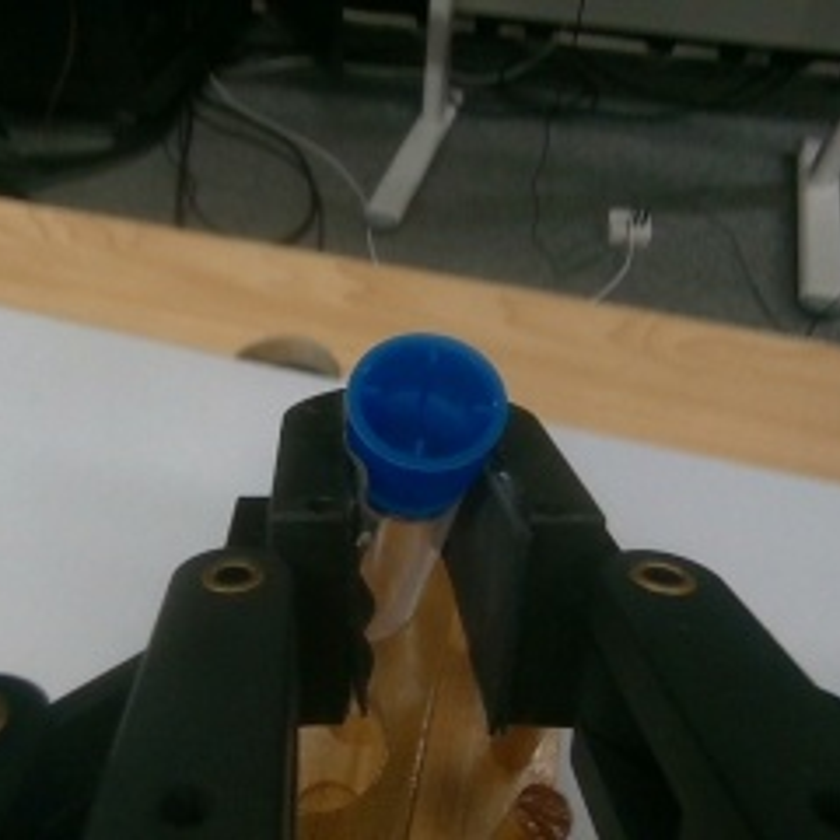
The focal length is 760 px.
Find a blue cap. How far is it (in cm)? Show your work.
Position in the image: (425, 397)
Edge pixels: (427, 337), (427, 516)
Apparent size = 516 - 337 = 179 px
Actual size ≈ 2.1 cm
Distance = focal length × actual size / apparent size = 760 × 2.1 / 179 = 8.9 cm
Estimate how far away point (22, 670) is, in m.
0.224
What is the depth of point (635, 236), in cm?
138.0
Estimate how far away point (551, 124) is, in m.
1.627
